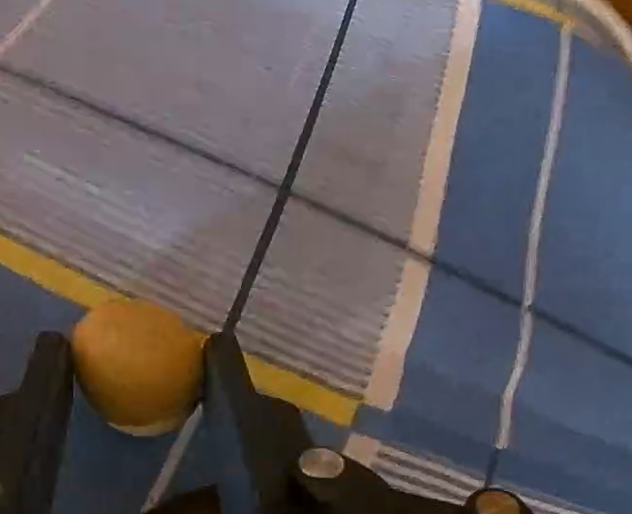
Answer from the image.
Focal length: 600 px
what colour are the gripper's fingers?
black
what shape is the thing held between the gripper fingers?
round, like a ball
What's the z-distance of the surface at (462, 51) from the camera?
18.7 cm
Range to the small round yellow fruit located at (139, 368)?
10.5 cm
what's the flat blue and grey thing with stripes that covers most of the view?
a patterned cloth or rug
